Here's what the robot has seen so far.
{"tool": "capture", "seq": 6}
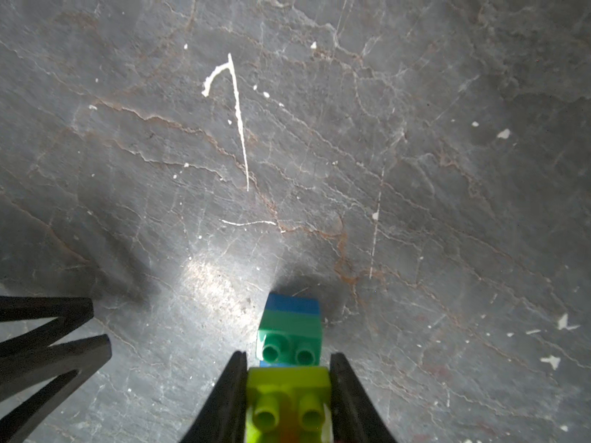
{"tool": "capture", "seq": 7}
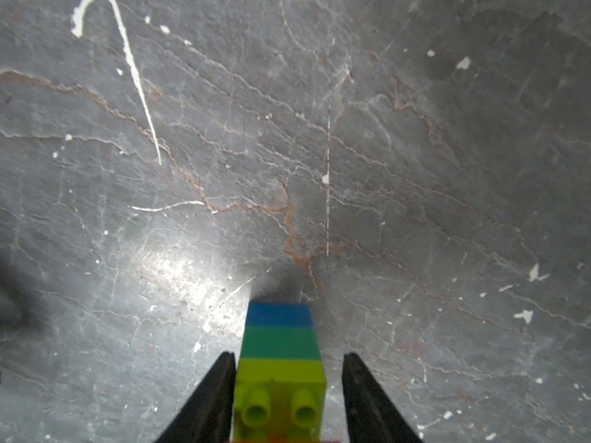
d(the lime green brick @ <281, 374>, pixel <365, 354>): 0.07 m
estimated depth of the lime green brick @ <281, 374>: 0.09 m
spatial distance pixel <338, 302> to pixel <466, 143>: 0.09 m
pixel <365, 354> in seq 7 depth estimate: 0.14 m
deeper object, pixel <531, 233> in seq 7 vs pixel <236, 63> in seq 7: pixel <531, 233> in seq 7
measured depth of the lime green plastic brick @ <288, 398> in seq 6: 0.08 m
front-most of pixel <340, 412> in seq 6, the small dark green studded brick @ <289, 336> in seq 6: pixel <340, 412> in seq 6
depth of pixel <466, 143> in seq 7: 0.12 m
